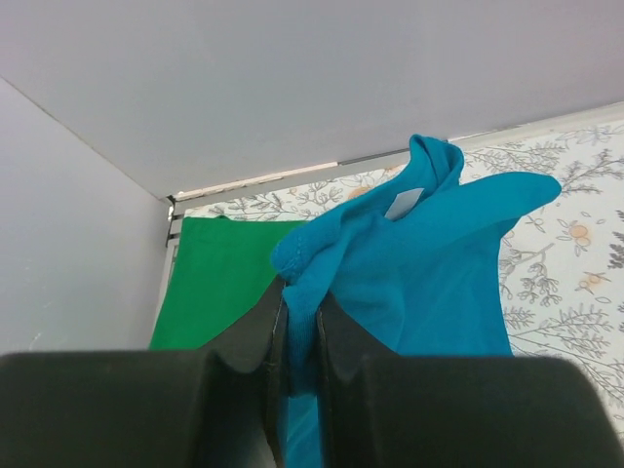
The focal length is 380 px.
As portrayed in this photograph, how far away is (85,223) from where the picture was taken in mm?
409

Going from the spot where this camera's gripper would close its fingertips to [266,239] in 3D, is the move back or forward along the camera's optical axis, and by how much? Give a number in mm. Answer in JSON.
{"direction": "forward", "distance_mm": 262}

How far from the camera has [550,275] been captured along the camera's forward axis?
31.5 cm

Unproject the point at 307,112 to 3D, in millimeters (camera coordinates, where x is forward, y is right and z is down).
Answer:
(399, 3, -130)

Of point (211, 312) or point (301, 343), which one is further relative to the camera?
point (211, 312)

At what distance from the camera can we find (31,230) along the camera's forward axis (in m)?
0.352

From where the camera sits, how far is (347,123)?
41.3cm

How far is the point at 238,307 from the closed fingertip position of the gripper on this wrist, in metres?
0.251

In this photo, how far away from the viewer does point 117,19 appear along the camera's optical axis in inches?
12.16

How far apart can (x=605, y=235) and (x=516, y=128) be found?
5.63 inches

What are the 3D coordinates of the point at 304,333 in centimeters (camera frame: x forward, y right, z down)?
(10.7, 0.0, 2.7)

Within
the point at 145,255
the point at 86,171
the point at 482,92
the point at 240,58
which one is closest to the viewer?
the point at 240,58

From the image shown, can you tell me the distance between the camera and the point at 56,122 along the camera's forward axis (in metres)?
0.397

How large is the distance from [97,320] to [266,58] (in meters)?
0.316

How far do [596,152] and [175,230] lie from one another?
478mm

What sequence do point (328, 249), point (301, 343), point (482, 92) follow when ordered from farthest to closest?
1. point (482, 92)
2. point (328, 249)
3. point (301, 343)

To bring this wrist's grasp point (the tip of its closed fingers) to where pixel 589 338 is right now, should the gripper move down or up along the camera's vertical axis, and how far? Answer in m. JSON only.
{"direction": "down", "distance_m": 0.059}

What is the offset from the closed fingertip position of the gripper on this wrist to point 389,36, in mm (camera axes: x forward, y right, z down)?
(174, 74, -189)

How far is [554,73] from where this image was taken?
35.5cm

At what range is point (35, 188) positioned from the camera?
0.362m

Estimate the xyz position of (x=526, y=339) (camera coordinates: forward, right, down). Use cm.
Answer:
(30.1, 17.6, 8.1)

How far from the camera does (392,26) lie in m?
0.316

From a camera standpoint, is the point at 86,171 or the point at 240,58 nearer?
the point at 240,58

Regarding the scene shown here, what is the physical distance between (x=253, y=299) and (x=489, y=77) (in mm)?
314

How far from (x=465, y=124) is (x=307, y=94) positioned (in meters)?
0.176

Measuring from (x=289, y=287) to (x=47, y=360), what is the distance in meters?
0.089

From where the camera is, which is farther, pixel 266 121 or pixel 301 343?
pixel 266 121
